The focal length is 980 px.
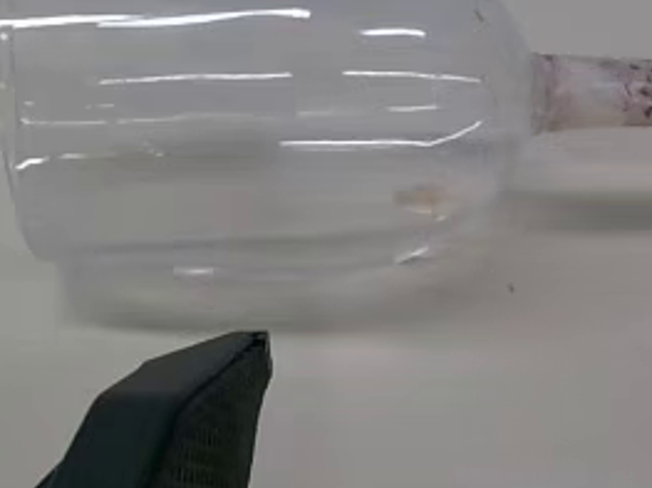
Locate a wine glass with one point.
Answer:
(254, 122)

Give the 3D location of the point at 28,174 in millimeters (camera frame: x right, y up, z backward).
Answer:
(-55, 13, -189)

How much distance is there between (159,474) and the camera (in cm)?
7.0

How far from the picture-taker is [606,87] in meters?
0.212

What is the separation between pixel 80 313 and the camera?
18.5 centimetres

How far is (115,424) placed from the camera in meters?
0.076

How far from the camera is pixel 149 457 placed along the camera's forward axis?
71mm

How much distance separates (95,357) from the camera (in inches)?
6.92

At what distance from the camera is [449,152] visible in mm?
197

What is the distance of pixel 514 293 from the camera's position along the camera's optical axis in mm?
196

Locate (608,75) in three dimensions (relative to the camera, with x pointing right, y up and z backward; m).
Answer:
(0.063, 0.038, -0.213)
